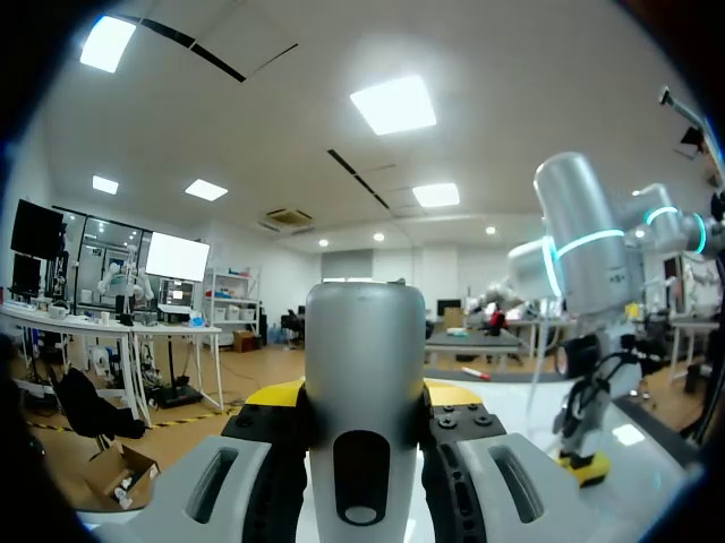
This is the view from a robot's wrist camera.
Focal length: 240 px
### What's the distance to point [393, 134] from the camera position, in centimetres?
About 205.3 cm.

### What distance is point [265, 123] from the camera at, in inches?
Estimated at 71.2 in.

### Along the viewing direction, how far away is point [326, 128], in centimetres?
I'd estimate 197.3 cm.

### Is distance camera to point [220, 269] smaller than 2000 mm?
No

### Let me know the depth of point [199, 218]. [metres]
I'd estimate 3.909 m.

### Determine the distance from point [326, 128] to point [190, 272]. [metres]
Approximately 1.849 m.

